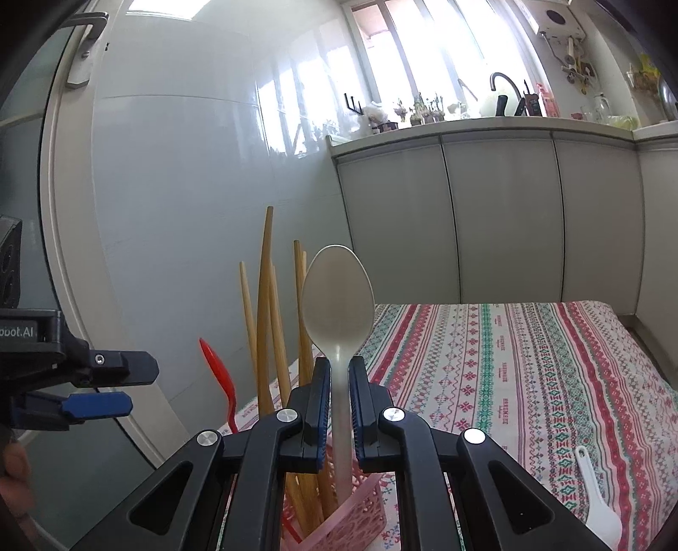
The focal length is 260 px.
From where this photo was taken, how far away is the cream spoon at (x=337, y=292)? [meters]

About 0.125 meters.

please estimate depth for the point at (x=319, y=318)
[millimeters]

125 millimeters or so.

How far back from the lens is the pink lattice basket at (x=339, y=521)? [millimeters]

The camera is 90 millimeters from the pink lattice basket at (x=339, y=521).

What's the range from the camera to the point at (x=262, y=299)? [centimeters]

Approximately 15.1 centimeters.

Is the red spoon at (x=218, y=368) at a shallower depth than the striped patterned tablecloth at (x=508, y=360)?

Yes.

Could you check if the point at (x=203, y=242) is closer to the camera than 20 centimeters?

No.

